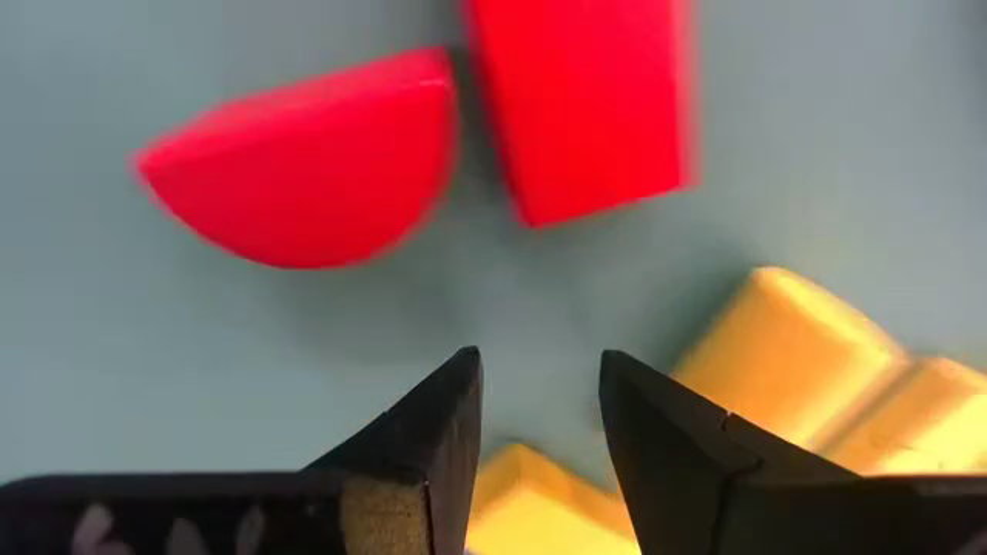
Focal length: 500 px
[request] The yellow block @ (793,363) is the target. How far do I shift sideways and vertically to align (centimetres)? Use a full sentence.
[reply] Aligning the claw with the yellow block @ (793,363) in the gripper's frame takes 5.0 cm to the right and 0.5 cm up.
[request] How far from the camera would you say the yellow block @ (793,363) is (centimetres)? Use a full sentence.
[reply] From the viewpoint of this photo, the yellow block @ (793,363) is 10.1 cm away.
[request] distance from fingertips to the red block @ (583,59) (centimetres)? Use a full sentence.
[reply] The straight-line distance between the gripper tips and the red block @ (583,59) is 6.4 cm.
